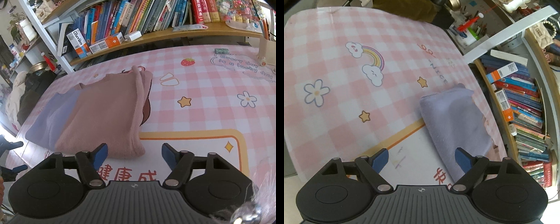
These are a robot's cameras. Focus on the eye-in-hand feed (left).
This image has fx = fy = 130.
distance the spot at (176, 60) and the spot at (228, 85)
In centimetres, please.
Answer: 15.7 centimetres.
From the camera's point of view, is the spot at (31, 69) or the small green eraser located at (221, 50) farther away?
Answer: The spot at (31, 69).
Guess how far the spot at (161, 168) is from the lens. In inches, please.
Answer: 6.4 inches.
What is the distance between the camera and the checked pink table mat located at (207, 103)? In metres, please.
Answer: 0.198 metres.
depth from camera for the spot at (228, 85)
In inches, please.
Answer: 8.0 inches.
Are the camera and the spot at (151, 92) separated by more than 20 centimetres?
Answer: Yes.
